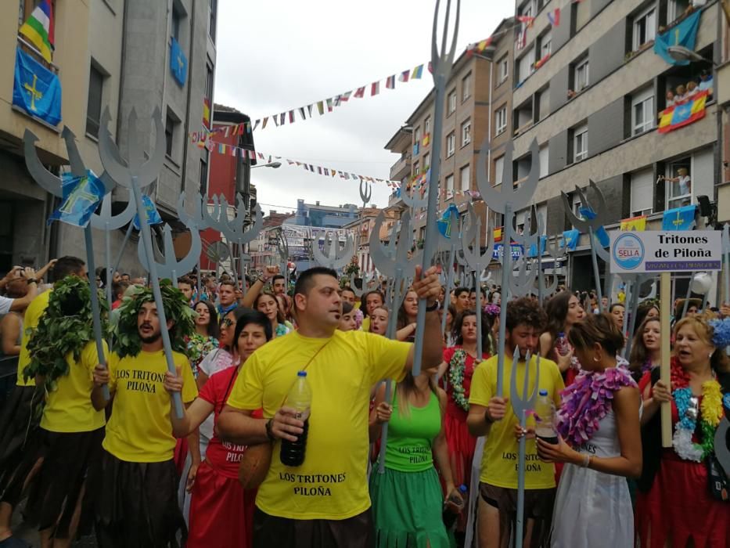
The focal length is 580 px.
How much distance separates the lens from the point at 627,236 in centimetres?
408

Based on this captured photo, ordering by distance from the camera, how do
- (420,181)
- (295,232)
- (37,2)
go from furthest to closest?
(295,232) > (420,181) > (37,2)

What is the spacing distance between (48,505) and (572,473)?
337 cm

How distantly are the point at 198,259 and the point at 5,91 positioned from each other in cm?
573

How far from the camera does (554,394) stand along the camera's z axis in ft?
11.6

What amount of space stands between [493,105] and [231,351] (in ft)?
94.3

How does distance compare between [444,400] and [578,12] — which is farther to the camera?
[578,12]

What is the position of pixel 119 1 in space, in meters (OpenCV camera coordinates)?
(-5.84, -6.47, 13.70)

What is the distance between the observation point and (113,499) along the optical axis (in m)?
3.43

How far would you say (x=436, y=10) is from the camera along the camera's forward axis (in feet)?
7.39

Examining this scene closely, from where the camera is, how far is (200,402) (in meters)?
3.40

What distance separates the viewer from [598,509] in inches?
122

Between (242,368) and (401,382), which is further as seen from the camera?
(401,382)

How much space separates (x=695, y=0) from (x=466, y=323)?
48.8ft

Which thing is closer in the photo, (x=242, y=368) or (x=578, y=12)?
(x=242, y=368)

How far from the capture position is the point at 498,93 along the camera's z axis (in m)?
29.8

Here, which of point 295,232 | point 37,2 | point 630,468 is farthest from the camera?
point 295,232

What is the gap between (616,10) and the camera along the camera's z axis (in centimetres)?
1895

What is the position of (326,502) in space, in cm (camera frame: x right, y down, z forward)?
(-17, 99, 250)

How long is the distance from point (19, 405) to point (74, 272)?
1.12 meters

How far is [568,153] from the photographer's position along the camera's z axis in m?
21.8

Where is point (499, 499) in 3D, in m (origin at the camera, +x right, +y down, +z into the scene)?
(0.80, 1.33, 3.41)

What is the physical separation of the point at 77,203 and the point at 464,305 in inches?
199
